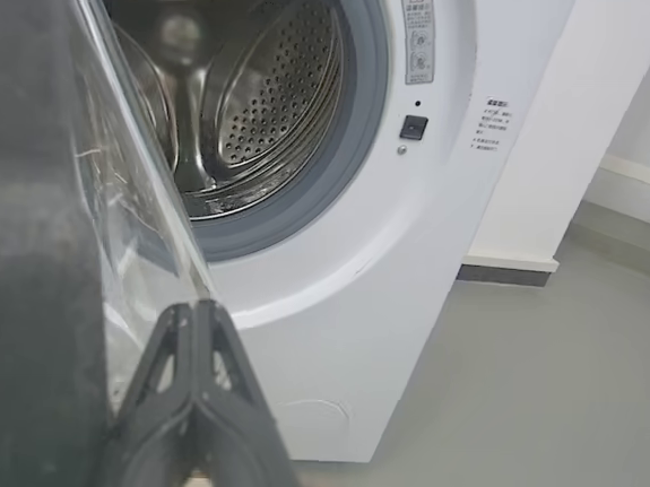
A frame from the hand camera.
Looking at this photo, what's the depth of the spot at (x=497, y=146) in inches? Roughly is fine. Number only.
23
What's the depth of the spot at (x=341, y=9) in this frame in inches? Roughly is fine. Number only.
20
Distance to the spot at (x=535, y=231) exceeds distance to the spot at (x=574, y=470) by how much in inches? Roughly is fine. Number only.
19
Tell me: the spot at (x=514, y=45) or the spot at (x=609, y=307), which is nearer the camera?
spot at (x=514, y=45)
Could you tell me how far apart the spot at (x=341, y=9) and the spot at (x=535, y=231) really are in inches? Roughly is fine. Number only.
41
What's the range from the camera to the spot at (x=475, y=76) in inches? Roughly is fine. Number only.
21
